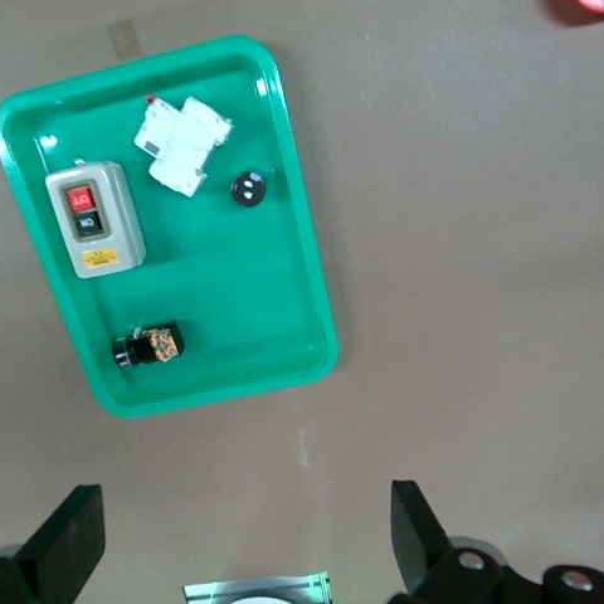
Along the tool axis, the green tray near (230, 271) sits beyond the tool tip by 13.5 in.
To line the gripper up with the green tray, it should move 1.6 in to the left and 2.7 in up.
